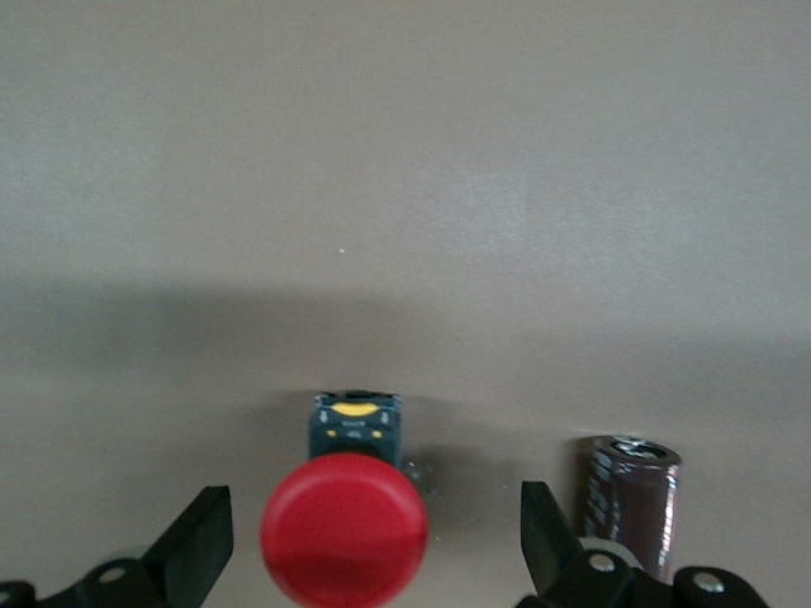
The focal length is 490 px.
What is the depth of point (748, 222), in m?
0.187
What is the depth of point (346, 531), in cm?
10.9
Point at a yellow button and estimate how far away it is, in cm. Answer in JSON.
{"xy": [356, 411], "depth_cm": 14.7}
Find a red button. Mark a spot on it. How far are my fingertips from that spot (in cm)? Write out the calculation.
Where the fingertips would meet: pixel (378, 495), depth: about 16.4 cm
Red button: pixel (345, 522), depth: about 10.9 cm
Ahead = object depth - fingertip depth = 10.9 - 16.4 = -5.5 cm
Right of the fingertips: about -0.4 cm
Down from the fingertips: about -1.5 cm
Straight-line distance = sqrt(ahead^2 + right^2 + down^2) = sqrt((-5.5)^2 + (-0.4)^2 + (-1.5)^2) = 5.7 cm
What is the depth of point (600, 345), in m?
0.187
